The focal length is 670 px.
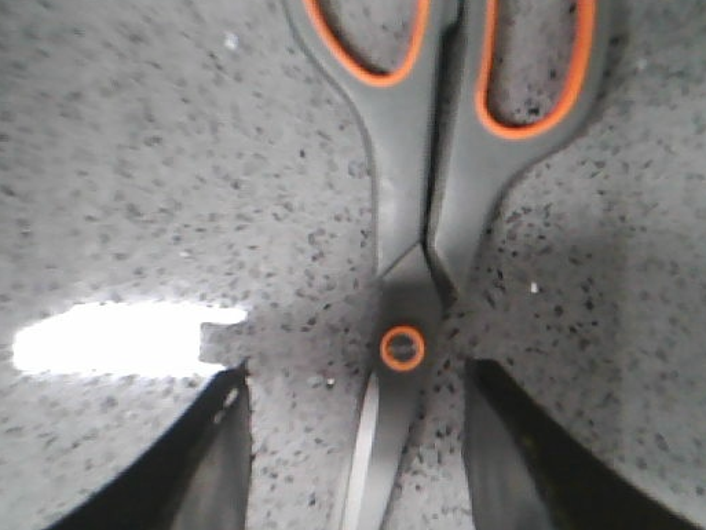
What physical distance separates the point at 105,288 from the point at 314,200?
0.057m

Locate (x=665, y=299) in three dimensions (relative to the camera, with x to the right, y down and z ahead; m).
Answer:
(0.076, 0.008, 0.166)

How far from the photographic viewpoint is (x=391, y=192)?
157mm

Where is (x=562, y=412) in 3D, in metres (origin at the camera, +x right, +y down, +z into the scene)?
(0.052, 0.036, 0.170)

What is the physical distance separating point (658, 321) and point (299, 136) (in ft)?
0.326

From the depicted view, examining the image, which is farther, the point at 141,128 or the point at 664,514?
the point at 141,128

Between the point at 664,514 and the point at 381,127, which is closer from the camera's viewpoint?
the point at 664,514

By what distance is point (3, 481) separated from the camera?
177 millimetres

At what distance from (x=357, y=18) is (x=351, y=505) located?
0.118 meters

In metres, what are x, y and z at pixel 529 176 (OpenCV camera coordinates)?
(0.043, -0.022, 0.165)

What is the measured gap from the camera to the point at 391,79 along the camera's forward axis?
0.153 meters

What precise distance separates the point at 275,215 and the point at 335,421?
0.177 ft

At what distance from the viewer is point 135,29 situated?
16.6cm

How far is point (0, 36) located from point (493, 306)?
0.460 feet

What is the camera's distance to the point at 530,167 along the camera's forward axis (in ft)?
0.519

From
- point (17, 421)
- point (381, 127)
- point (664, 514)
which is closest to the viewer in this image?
point (664, 514)

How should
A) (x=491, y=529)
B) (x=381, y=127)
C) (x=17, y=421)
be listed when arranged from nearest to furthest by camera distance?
(x=491, y=529), (x=381, y=127), (x=17, y=421)

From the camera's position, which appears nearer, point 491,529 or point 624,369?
point 491,529

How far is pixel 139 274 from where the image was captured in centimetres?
17.1

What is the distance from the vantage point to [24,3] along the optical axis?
0.167 m

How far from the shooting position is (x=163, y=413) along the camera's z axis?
0.570ft

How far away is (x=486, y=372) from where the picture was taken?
4.36 inches

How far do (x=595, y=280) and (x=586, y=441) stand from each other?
0.040 metres
